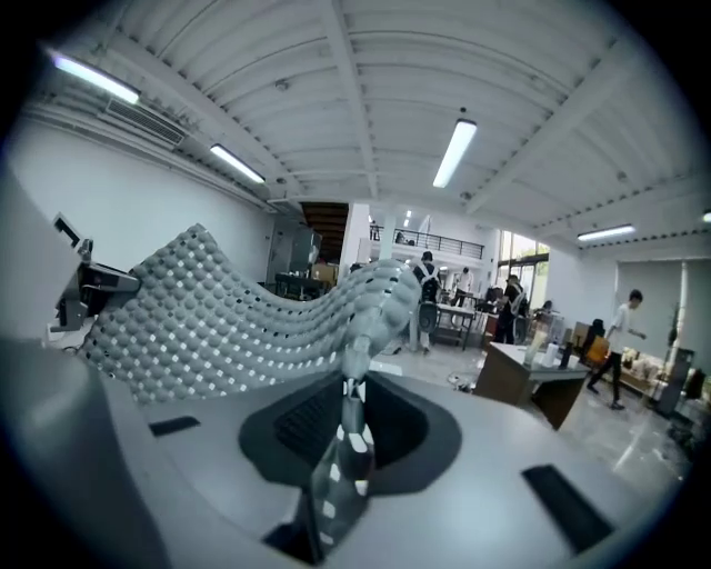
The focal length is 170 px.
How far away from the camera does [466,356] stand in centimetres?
251.3

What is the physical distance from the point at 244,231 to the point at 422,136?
419.9cm

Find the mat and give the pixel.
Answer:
(223, 321)

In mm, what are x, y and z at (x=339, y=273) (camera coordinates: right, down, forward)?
(-416, -264, 3574)

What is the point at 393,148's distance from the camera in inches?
71.98

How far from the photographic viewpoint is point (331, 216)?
3994mm

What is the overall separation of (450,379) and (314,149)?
3.628 meters

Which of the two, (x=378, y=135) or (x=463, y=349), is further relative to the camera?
(x=463, y=349)

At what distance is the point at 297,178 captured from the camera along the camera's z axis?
2.904 metres

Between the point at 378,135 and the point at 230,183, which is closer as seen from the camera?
the point at 378,135

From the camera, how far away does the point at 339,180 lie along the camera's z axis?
2.903m

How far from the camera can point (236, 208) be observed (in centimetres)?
319.0

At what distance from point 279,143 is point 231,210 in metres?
2.138

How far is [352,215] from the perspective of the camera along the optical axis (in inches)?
136.47

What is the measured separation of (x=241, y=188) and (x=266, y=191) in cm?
59.3

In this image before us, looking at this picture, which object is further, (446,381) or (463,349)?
(463,349)

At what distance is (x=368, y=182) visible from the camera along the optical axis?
9.311 ft

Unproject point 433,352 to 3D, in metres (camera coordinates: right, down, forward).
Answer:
(1.265, 1.125, 2.582)
